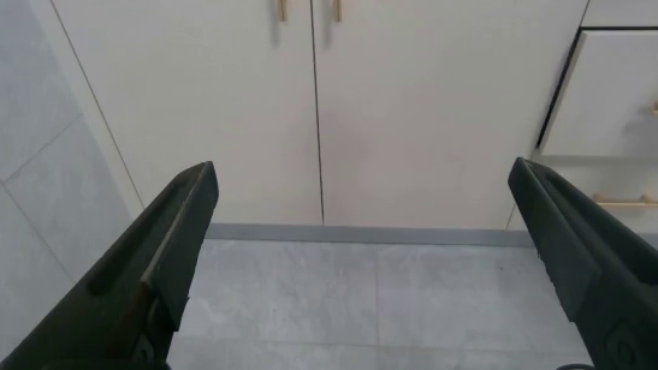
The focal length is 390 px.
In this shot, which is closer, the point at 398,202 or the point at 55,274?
the point at 55,274

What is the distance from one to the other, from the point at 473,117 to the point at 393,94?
0.528 feet

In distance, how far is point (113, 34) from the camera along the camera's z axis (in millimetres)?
658

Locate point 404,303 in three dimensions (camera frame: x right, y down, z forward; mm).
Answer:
(179, 277, 902)

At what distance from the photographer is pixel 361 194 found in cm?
87.5

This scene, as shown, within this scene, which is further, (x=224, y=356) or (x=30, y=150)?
(x=224, y=356)

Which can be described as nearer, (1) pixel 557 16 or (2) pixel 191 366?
(1) pixel 557 16

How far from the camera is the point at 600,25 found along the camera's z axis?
2.006 feet

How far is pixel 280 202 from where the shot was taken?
0.903m

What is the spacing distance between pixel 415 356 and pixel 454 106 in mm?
517

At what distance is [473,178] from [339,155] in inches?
11.49

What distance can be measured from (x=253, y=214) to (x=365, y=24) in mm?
505

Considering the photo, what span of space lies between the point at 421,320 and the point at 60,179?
777 millimetres

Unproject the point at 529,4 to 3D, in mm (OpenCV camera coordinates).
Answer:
(313, -282, 595)

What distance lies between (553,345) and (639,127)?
1.573ft

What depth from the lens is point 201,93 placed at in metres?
0.725

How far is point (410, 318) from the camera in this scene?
2.854 feet

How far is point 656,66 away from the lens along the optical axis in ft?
2.143

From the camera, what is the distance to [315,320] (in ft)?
2.878

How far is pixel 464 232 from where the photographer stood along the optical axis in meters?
0.988

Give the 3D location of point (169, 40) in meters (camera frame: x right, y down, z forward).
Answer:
(-0.269, -0.245, 0.662)
